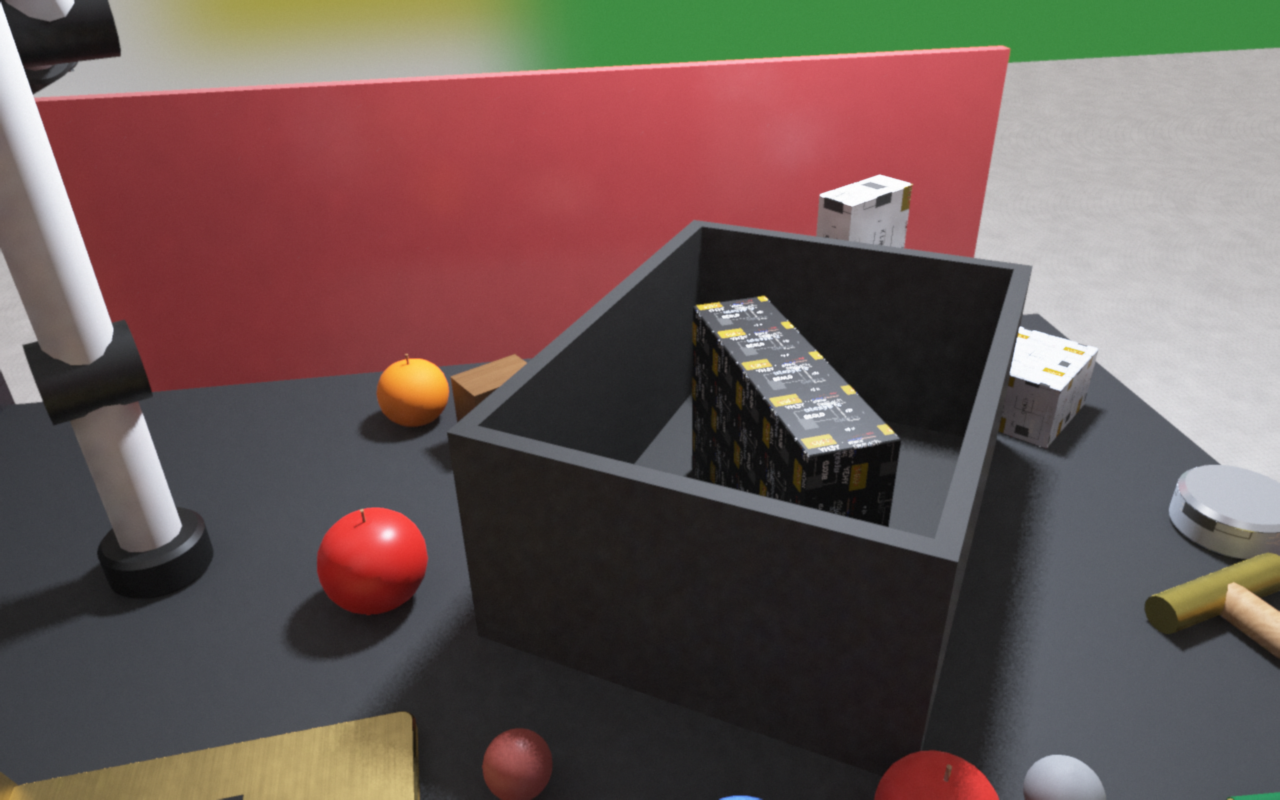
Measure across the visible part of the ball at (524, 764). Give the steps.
Physical size ≈ 3.9 cm
Edge pixels: (483, 764), (552, 764)
Apparent size = 552 - 483 = 69 px
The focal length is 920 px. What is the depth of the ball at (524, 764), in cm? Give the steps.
Depth = focal length × physical size / apparent size = 920 × 3.9 / 69 = 52.0 cm
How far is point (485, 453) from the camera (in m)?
0.556
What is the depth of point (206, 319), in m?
1.118
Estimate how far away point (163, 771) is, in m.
0.543
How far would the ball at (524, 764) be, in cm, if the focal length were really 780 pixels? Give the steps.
Depth = focal length × physical size / apparent size = 780 × 3.9 / 69 = 44.1 cm
